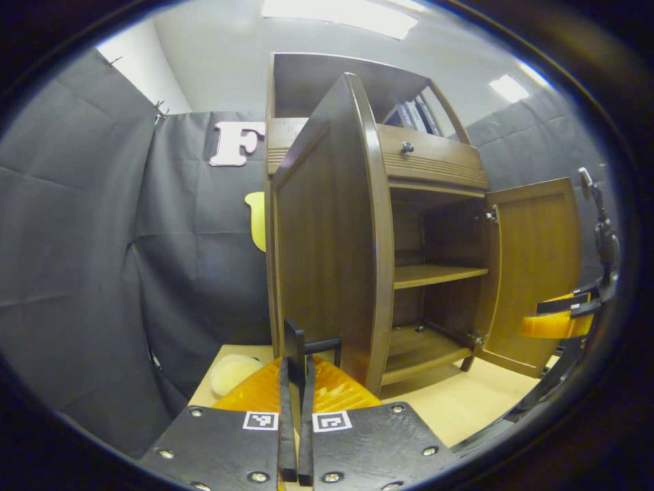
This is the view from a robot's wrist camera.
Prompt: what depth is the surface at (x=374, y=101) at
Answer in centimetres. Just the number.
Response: 61.6

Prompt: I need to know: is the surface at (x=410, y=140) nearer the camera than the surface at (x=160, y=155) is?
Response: yep

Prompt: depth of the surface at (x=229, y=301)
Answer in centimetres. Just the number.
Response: 77.8

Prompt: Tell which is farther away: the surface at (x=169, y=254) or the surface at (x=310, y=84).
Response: surface at (x=169, y=254)

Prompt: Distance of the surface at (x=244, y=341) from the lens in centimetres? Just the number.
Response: 78.6

